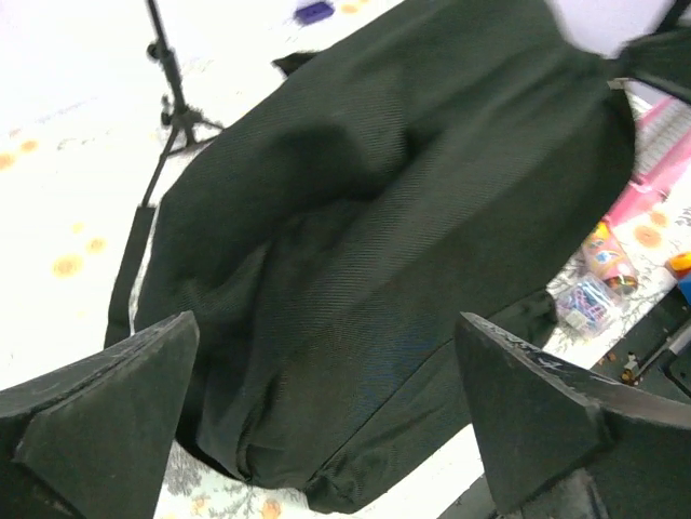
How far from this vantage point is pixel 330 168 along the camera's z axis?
6.71 inches

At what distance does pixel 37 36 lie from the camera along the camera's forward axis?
55.7 centimetres

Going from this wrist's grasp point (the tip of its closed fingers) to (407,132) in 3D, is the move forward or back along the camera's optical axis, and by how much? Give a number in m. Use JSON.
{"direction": "forward", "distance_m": 0.028}

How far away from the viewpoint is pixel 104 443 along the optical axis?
0.090m

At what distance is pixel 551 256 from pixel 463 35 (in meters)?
0.176

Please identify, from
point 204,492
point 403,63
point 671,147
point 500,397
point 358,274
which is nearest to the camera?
point 500,397

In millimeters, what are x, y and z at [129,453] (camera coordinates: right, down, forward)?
(-48, 43, 100)

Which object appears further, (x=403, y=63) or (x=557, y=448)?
(x=403, y=63)

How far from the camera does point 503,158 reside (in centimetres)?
17.5

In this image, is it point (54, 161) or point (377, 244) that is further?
point (54, 161)

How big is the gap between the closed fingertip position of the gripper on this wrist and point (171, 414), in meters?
0.051

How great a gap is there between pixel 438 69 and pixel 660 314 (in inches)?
21.86

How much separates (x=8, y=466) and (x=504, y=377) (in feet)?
0.311

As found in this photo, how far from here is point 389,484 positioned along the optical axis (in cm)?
31.1

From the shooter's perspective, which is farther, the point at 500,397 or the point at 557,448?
the point at 500,397

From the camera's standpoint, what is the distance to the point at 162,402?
0.120m

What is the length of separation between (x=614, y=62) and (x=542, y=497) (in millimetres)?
210

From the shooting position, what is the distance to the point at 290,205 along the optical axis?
0.174m

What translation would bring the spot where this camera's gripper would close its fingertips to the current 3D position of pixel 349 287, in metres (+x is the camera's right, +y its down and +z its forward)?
(0.010, -0.011, 0.006)

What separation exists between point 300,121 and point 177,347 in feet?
0.283

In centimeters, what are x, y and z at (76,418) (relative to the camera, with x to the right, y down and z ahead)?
(-4.8, 2.8, 7.9)

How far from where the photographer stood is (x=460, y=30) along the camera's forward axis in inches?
7.25

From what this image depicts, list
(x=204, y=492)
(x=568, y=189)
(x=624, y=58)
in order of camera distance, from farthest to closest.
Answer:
(x=204, y=492) → (x=568, y=189) → (x=624, y=58)

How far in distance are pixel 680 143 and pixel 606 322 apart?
9.86 inches

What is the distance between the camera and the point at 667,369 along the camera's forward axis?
0.532 m

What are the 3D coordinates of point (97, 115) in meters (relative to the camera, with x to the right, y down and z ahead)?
(-0.359, -0.209, 0.655)

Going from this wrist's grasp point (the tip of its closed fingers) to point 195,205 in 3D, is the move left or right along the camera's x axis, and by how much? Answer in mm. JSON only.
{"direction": "left", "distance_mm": 45}
